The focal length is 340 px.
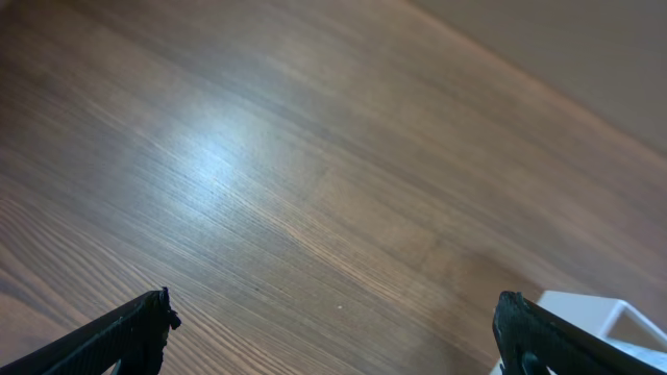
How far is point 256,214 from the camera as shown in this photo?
415 mm

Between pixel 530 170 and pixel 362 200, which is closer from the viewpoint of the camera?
pixel 362 200

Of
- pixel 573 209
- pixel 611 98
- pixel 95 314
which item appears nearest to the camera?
pixel 95 314

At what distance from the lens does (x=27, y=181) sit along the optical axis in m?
0.400

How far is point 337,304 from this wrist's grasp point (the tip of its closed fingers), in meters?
0.323

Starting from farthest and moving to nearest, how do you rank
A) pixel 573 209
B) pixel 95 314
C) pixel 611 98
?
pixel 611 98, pixel 573 209, pixel 95 314

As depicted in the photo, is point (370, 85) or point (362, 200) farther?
point (370, 85)

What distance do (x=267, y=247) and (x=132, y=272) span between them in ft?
0.512

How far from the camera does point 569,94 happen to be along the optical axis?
0.488m

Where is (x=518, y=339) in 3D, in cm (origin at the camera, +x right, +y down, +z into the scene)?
(4.6, 3.7, 8.3)

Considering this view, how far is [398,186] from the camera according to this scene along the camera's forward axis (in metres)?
0.439

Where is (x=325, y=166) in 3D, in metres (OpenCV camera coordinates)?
(-0.011, -0.029, 0.437)

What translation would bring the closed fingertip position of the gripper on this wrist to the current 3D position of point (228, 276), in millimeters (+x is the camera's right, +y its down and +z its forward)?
(-123, 70, 302)

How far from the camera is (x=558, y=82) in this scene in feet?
1.608

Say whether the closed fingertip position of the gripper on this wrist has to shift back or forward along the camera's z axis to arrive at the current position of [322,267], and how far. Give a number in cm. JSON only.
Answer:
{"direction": "forward", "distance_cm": 31.4}

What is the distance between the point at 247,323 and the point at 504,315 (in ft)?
1.160

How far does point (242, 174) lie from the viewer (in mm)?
425

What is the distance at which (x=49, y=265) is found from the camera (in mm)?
383

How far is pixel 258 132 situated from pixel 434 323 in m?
0.322

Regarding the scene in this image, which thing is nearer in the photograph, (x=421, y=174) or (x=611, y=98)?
(x=421, y=174)

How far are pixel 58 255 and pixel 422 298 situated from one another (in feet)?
1.411

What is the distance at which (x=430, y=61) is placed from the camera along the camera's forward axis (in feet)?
1.588

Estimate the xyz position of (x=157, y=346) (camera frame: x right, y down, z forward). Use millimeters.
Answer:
(-47, 42, 89)

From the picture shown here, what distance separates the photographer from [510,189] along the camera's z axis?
1.484ft

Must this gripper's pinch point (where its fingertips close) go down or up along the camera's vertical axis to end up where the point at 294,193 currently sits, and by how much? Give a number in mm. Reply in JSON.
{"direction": "up", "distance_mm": 28}

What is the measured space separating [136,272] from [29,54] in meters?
0.320

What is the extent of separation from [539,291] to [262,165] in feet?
1.270
